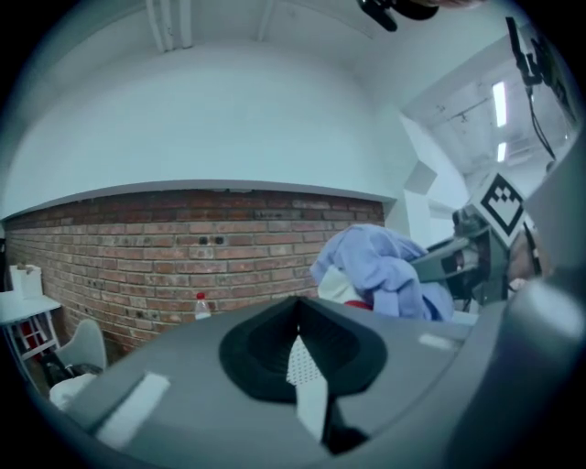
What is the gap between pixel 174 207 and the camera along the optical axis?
20.18 inches

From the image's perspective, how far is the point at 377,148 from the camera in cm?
80.6

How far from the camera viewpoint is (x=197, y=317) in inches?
17.06

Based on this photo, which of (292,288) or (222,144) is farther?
(292,288)

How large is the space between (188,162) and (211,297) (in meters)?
0.573

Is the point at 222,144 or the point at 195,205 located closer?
the point at 222,144

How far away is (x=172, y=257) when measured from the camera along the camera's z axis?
491mm

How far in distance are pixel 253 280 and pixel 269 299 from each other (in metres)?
0.119

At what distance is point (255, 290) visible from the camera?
0.595 metres

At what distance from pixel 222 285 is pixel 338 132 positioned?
1.012 m

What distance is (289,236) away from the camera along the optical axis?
0.679m

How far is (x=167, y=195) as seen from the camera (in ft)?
1.647

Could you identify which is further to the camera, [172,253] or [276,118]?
[276,118]

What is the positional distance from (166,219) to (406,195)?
138.8 cm

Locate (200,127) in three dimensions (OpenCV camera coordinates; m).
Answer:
(-0.403, -0.444, 0.446)

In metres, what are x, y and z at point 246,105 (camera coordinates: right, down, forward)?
(-0.234, -0.614, 0.522)

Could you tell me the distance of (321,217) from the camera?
74.9 centimetres

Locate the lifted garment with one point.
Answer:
[384, 267]
